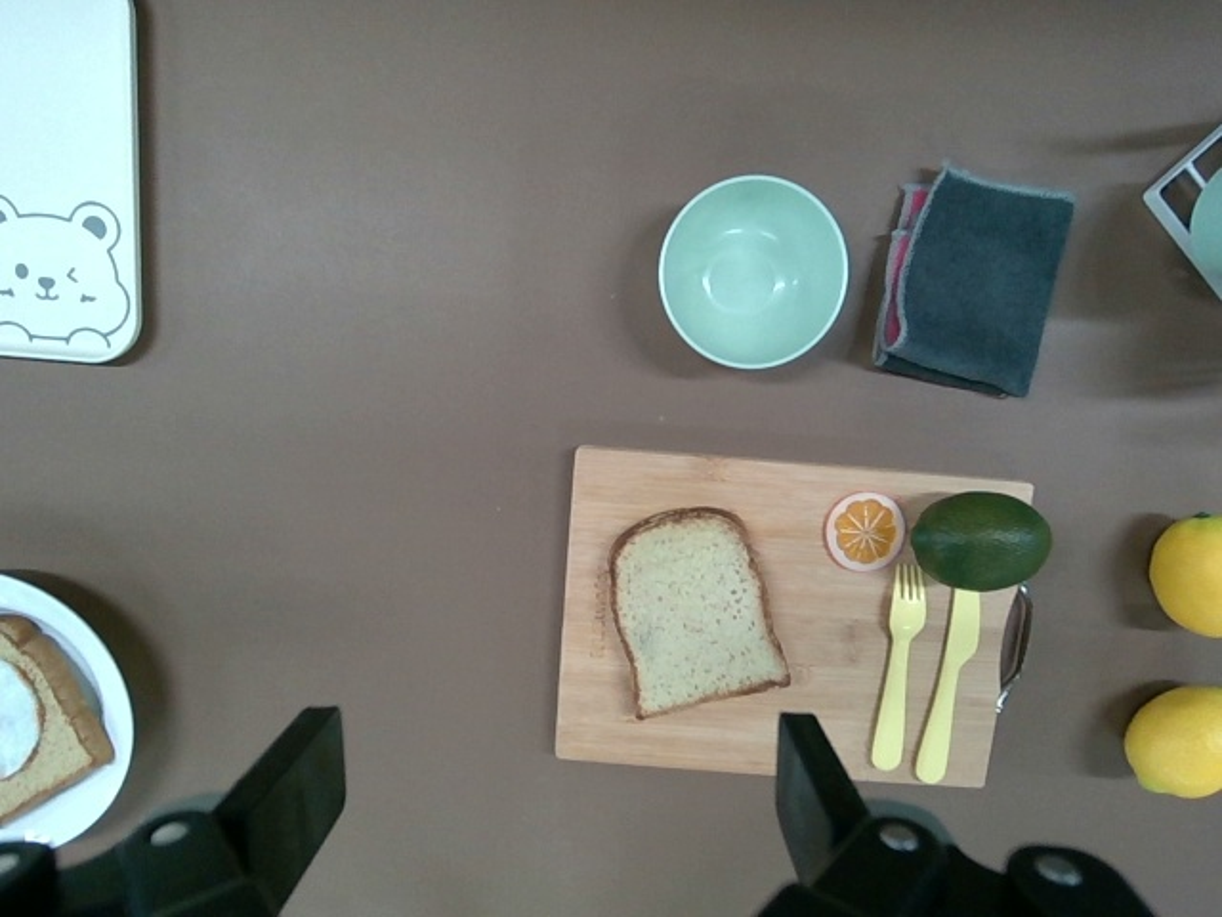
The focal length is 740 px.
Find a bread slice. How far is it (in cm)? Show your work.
Pixel: (690, 597)
Endpoints: (669, 510), (713, 698)
Apparent size = sqrt((713 - 669)**2 + (698 - 510)**2) = 193 px
Real size ~ 14.4 cm
Distance from the camera = focal length * real size / apparent size = 740 * 14.4 / 193 = 55.2 cm
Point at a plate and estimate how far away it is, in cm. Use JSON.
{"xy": [62, 820], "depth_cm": 55.7}
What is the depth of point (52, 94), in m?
0.505
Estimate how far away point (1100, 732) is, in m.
0.565
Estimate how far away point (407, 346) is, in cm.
53.0
